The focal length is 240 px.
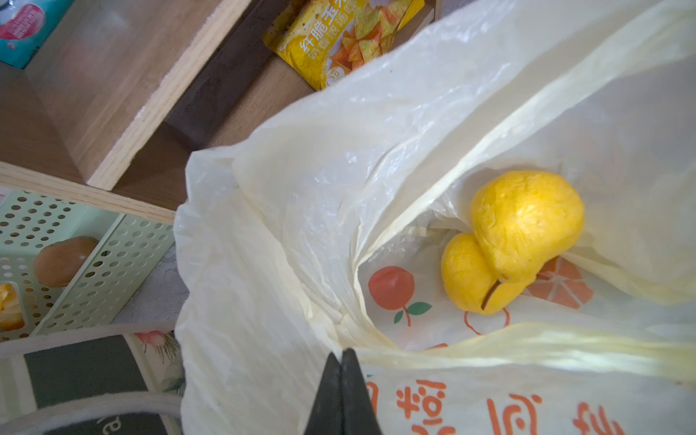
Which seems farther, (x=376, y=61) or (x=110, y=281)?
(x=110, y=281)

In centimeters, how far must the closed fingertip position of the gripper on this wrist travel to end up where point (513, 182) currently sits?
12.1

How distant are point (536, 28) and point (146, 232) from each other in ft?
1.208

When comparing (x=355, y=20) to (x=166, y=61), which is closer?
(x=166, y=61)

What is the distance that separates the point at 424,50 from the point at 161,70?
0.137 metres

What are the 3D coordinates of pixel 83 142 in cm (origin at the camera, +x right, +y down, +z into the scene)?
(-15.0, -4.5, 14.1)

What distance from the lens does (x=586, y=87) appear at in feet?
0.288

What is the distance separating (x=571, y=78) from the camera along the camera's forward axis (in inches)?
3.29

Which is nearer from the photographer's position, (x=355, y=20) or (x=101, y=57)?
(x=101, y=57)

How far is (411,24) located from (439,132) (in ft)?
0.726

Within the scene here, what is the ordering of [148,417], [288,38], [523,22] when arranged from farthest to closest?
[288,38], [148,417], [523,22]

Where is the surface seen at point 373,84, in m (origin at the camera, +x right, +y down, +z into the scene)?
(0.012, -0.050, 0.093)

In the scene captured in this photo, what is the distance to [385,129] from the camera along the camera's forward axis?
4.05 inches

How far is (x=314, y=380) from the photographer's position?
0.094 metres

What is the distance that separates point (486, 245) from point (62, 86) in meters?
0.284

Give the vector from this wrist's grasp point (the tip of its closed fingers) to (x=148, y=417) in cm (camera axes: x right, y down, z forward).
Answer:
(-14.9, 8.9, 9.4)

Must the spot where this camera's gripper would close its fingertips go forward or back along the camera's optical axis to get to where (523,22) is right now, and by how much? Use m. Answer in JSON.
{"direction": "back", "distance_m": 0.017}

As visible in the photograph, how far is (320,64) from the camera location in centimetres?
26.4

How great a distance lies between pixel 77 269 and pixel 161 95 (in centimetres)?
35.4

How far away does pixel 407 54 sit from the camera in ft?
0.288

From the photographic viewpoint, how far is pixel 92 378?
7.12 inches

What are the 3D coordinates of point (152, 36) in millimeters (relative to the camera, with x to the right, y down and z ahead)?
(-109, -102, 140)

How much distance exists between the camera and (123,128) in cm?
13.2

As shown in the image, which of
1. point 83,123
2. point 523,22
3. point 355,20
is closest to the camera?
point 523,22

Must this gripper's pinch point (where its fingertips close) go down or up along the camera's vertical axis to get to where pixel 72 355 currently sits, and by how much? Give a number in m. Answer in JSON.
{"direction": "down", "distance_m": 0.041}

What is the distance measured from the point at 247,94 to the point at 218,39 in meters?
0.199

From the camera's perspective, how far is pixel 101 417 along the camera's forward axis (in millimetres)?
168
